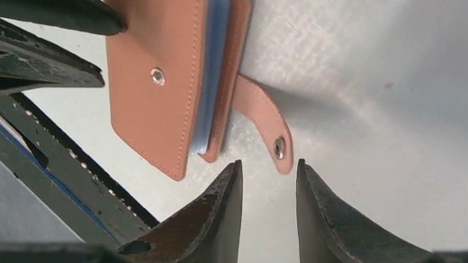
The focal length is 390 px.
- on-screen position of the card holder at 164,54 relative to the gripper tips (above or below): above
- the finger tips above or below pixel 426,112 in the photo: below
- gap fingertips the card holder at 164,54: 8 centimeters
